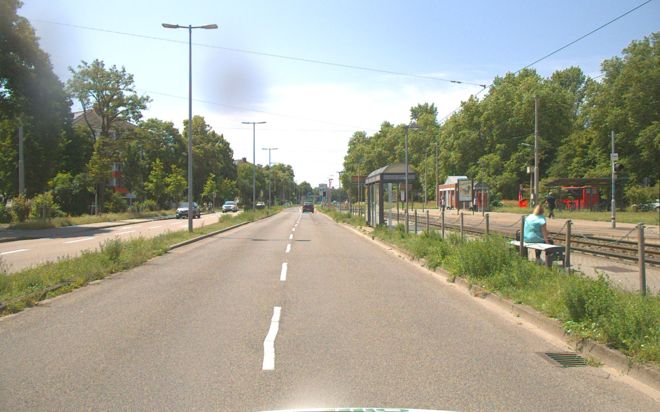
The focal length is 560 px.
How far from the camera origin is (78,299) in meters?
8.52

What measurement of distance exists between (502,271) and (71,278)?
7.41 metres

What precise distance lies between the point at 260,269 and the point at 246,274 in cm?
69

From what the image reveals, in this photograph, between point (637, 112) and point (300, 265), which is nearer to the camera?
point (300, 265)

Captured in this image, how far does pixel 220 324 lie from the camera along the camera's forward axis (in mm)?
6931

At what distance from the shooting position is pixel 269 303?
8.39 metres

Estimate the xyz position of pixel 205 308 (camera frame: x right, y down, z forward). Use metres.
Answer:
(-1.87, 1.45, 7.94)

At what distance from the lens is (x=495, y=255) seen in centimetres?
1005

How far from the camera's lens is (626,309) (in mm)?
5739

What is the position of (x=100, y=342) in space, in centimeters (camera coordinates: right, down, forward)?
(-252, 143, 596)

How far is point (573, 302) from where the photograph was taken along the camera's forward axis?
714cm

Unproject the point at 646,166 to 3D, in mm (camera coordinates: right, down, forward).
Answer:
(41390, -4552, 73909)

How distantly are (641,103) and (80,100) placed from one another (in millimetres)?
71724

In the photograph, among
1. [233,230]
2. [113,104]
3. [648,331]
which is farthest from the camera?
[113,104]

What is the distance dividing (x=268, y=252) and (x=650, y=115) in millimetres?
72295

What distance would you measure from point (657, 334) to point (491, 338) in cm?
171

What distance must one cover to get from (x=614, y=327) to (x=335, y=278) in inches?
240

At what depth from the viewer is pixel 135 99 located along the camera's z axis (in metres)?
56.8

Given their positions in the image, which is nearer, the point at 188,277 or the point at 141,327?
the point at 141,327

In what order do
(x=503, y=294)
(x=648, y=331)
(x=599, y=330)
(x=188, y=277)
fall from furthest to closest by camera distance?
(x=188, y=277) → (x=503, y=294) → (x=599, y=330) → (x=648, y=331)

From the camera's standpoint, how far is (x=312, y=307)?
8106mm

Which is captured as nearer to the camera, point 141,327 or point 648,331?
point 648,331

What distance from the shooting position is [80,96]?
56801 mm
